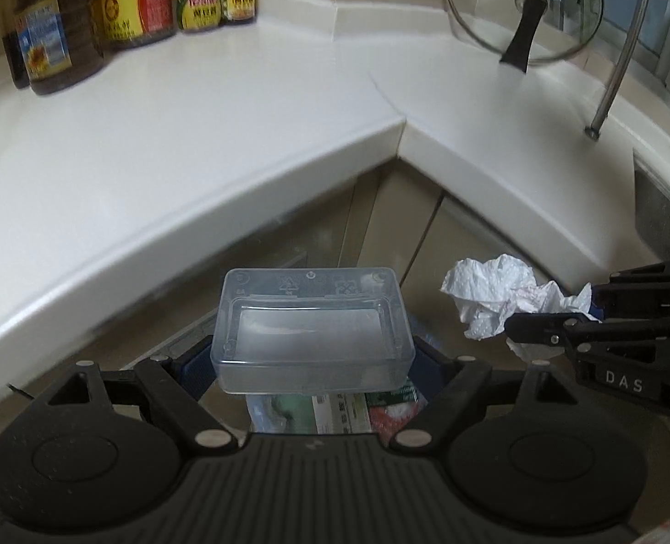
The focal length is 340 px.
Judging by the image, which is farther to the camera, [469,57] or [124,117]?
[469,57]

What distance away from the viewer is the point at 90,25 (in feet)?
0.818

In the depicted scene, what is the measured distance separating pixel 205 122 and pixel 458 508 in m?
0.273

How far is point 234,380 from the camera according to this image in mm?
125

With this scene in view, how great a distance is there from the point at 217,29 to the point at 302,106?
1.051ft

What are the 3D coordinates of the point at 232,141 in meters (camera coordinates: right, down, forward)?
(-0.071, -0.092, 0.221)

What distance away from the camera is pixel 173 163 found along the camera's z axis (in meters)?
0.201

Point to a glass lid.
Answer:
(524, 18)

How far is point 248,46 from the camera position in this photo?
35.5 cm

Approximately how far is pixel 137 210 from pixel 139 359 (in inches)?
5.70

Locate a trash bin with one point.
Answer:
[345,412]

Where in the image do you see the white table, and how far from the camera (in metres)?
(212, 118), 0.238 metres

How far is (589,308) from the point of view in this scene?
0.156 metres

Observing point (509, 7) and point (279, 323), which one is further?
point (509, 7)

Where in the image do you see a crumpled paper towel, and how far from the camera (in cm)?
(497, 297), 17.5 cm

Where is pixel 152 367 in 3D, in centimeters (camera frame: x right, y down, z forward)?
(-5.4, 2.9, 8.9)

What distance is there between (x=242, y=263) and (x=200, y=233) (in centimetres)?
9.3

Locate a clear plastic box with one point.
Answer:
(310, 330)

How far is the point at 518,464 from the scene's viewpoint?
0.156 ft

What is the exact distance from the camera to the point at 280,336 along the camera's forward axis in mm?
131

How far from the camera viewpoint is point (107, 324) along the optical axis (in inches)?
7.85

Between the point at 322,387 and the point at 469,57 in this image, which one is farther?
the point at 469,57
